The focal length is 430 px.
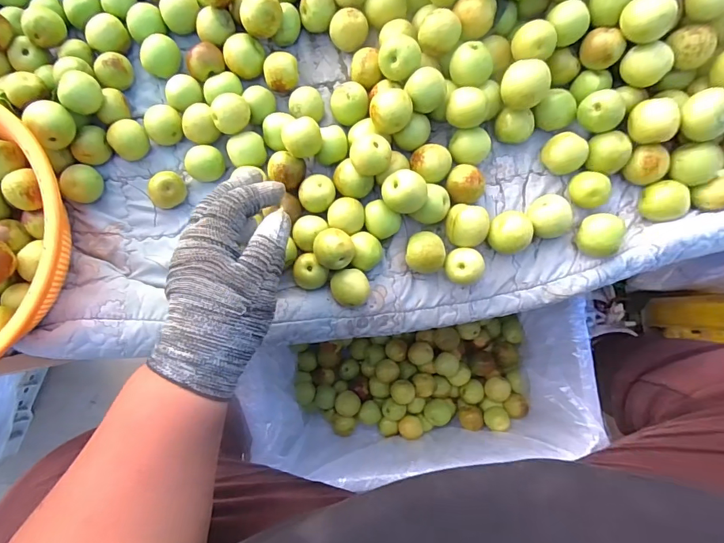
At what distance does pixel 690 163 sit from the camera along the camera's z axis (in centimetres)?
41.2

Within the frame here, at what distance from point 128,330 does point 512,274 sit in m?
0.360

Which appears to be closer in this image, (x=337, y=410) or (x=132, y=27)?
(x=132, y=27)

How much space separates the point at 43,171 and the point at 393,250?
0.308m

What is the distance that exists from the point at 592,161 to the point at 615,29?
0.110 m

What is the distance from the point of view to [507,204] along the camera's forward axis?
43.2 cm

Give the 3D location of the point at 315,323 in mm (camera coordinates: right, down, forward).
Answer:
(-45, 49, 405)

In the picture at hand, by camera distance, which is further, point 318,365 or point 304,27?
point 318,365

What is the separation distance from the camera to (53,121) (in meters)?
0.350

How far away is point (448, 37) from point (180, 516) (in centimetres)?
42.3

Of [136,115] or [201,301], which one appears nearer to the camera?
[201,301]

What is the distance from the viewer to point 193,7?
41.0 centimetres

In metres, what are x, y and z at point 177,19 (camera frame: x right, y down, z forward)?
(-0.182, -0.247, 0.408)

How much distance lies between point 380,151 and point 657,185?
256mm

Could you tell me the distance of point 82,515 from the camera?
8.76 inches

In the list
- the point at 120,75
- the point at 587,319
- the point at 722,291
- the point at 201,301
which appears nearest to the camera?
the point at 201,301

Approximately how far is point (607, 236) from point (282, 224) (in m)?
0.286

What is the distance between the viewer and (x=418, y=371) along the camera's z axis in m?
0.680

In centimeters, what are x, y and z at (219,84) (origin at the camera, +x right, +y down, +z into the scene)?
(-13.7, -17.8, 40.1)

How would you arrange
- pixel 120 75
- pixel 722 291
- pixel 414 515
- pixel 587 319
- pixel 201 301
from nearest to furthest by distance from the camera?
pixel 414 515 → pixel 201 301 → pixel 120 75 → pixel 587 319 → pixel 722 291

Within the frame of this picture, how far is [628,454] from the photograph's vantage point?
43.4 cm

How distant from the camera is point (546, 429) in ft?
2.030

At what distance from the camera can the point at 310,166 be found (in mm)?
415
